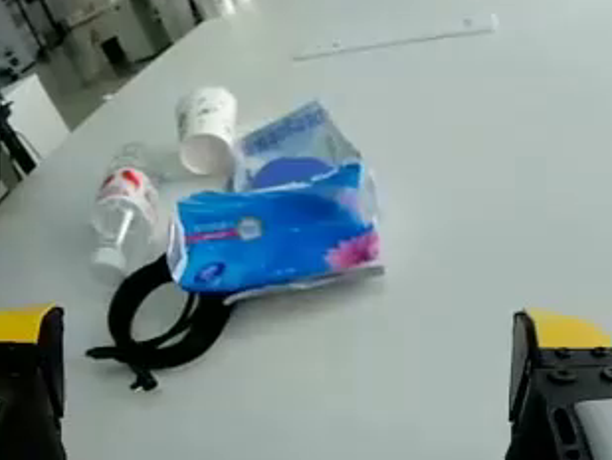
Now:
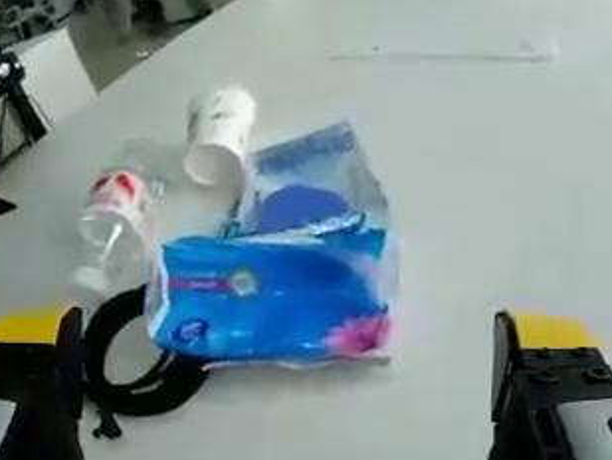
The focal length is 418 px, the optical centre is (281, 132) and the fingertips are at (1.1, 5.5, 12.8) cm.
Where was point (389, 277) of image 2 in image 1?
[369, 204]
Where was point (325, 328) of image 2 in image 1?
[323, 250]
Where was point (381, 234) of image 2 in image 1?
[356, 168]
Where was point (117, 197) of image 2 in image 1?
[125, 188]
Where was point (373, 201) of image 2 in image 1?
[347, 155]
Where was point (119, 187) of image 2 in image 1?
[126, 180]
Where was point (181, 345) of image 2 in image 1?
[203, 286]
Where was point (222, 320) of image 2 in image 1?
[235, 260]
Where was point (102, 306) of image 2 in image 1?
[124, 281]
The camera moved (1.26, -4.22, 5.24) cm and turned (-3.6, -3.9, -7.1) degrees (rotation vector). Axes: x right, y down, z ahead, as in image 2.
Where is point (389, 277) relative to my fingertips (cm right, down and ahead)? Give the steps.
In image 1: (369, 204)
Lens distortion: too large to triangulate
Estimated depth ≈ 20.7 cm
Right of the camera ≈ 5.7 cm
Down from the camera ≈ 7.7 cm
From the fingertips = (right, down, depth) - fingertips = (5.7, 7.7, 20.7) - (1.1, 5.5, 12.8) = (4.6, 2.2, 7.9) cm
Between the fingers? no
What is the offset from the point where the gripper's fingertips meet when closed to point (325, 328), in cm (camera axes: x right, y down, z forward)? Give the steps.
In image 1: (323, 250)
Lens distortion: too large to triangulate
Estimated depth ≈ 20.4 cm
Right of the camera ≈ 2.4 cm
Down from the camera ≈ 10.4 cm
From the fingertips = (right, down, depth) - fingertips = (2.4, 10.4, 20.4) - (1.1, 5.5, 12.8) = (1.3, 4.9, 7.6) cm
Between the fingers? no
